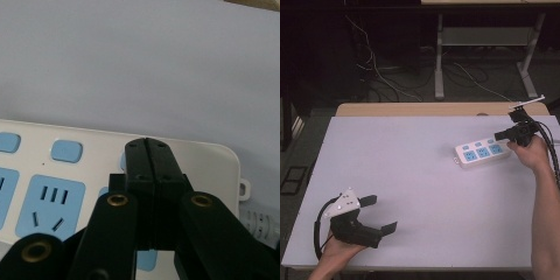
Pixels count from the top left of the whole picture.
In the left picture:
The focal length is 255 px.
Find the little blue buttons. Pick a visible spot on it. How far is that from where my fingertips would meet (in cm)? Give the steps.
Where the fingertips would meet: at (138, 154), depth ≈ 11.2 cm
Little blue buttons: at (67, 151), depth ≈ 14.3 cm
Forward = object depth − fingertip depth = 14.3 − 11.2 = 3.1 cm
Right of the fingertips ≈ -3.8 cm
Down from the fingertips ≈ 0.0 cm
Distance = √(forward² + right² + down²) = √(3.1² + (-3.8)² + 0.0²) = 4.9 cm
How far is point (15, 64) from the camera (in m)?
0.217
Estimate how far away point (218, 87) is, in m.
0.166
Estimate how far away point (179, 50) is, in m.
0.183
